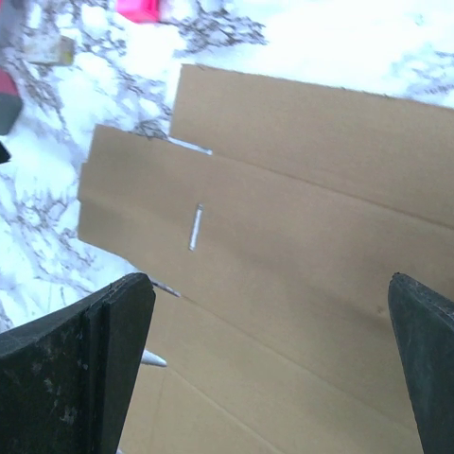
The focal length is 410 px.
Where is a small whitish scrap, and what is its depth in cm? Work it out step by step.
Location: (48, 47)
Endpoints: (48, 64), (49, 34)
Apparent span = sqrt((49 - 48)**2 + (64 - 34)**2) = 30 px
Real span ~ 2.3 cm
Depth = focal length * real span / apparent span = 410 * 2.3 / 30 = 31.4 cm
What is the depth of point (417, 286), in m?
0.125
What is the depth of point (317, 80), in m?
0.203
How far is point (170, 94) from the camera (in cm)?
26.1
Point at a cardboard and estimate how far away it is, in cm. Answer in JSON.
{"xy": [357, 186], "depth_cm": 19.4}
